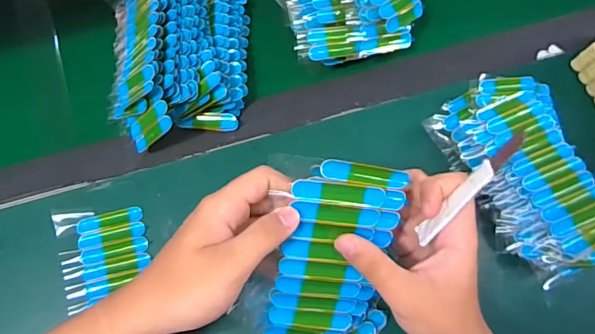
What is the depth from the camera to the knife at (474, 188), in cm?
29.2
